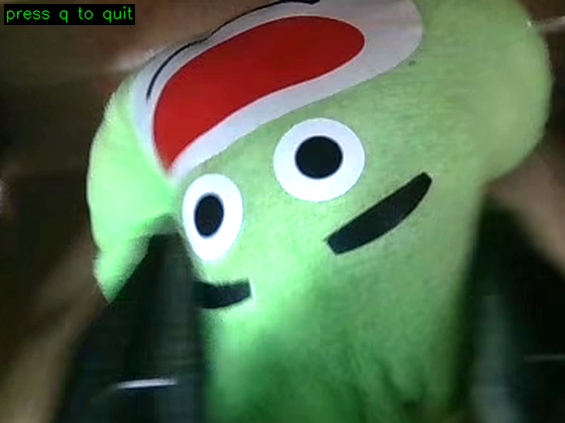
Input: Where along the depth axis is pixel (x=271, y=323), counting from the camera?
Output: ~8 cm.
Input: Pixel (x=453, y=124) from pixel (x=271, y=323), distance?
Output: ~4 cm.
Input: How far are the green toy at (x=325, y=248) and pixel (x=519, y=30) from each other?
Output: ~5 cm.
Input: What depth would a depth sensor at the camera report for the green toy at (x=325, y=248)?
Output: ~8 cm.
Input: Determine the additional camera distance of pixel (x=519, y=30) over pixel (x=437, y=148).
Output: ~2 cm.
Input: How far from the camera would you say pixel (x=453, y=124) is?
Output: ~9 cm.
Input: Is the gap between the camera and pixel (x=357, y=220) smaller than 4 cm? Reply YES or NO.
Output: NO.
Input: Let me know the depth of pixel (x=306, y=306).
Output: ~8 cm.
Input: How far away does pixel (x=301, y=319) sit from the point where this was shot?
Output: ~8 cm.
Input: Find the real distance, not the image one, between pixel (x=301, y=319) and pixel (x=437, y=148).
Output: ~3 cm.
